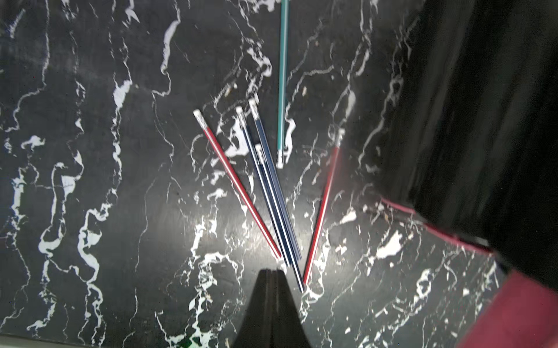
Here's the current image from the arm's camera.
Q: By what amount is pixel <450, 334> deeper than pixel <278, 204> (m)? No need to be exact. Number only.
A: 0.07
Q: Which one is more distant from the lens: pixel <351, 93> or pixel <424, 287>?
A: pixel <424, 287>
Q: What distance separates pixel <187, 43> from the camera (m)? No need to be exact. Number only.
A: 0.19
Q: Can you see whether pixel <237, 94> or pixel <339, 324> is farther from the camera?
A: pixel <339, 324>
Q: What distance is there between pixel <450, 334> and pixel <424, 287> (m)? No need to be exact. Number only.
A: 0.10
